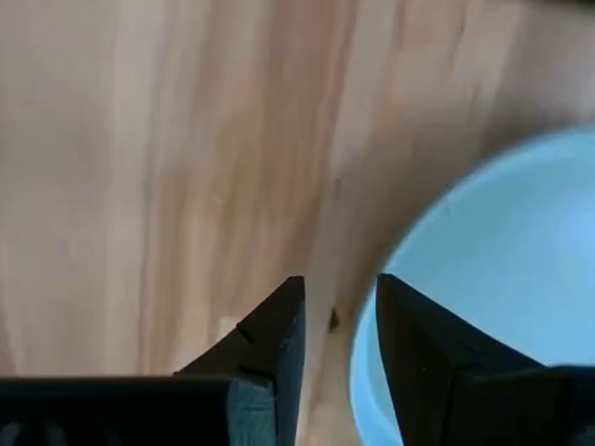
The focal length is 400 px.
Going straight from the surface at (371, 115) to the surface at (180, 207) covers 79 mm.
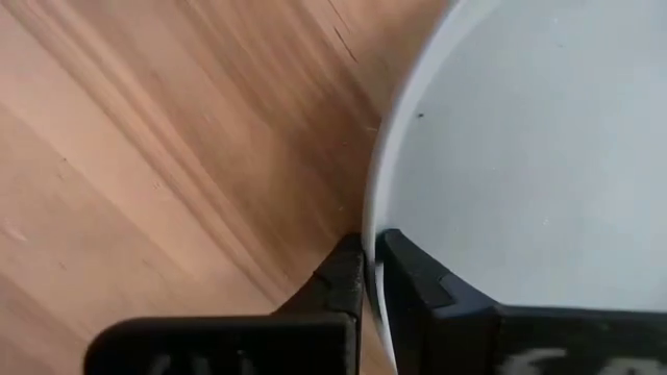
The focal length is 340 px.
Going straight from the surface at (515, 329) to the surface at (275, 72) covers 79 mm.
